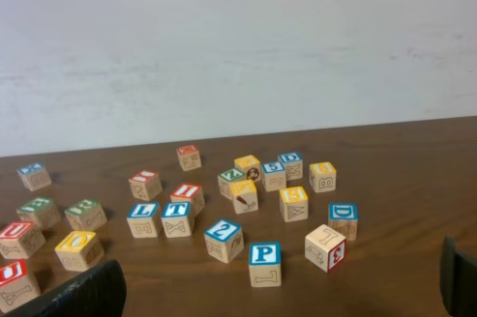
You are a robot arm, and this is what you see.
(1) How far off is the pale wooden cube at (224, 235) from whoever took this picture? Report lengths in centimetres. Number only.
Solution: 32.6
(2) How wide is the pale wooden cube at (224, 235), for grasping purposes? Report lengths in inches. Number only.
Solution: 1.7
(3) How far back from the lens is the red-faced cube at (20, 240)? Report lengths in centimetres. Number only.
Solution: 34.1
